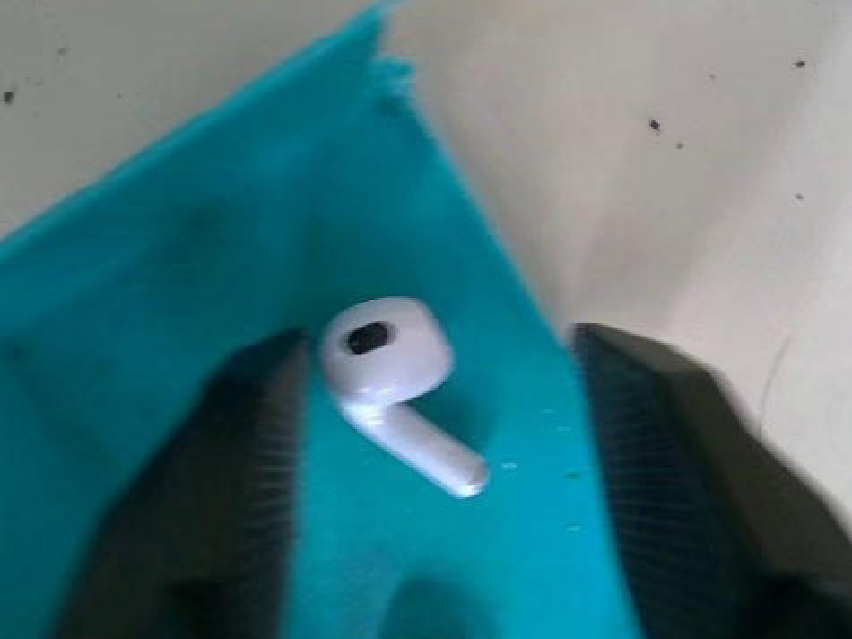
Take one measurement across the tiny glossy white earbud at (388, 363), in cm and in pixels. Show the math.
Real size: about 2.5 cm
Endpoints: (370, 299), (419, 472)
Size in pixels = sqrt((419 - 370)^2 + (472 - 299)^2) = 180 px
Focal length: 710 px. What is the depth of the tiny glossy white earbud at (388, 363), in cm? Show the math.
Depth = focal length * real size / size in pixels = 710 * 2.5 / 180 = 9.9 cm
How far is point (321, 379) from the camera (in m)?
0.107
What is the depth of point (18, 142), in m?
0.110
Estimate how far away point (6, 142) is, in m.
0.110
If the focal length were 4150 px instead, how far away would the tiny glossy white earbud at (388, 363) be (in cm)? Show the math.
Depth = focal length * real size / size in pixels = 4150 * 2.5 / 180 = 57.6 cm
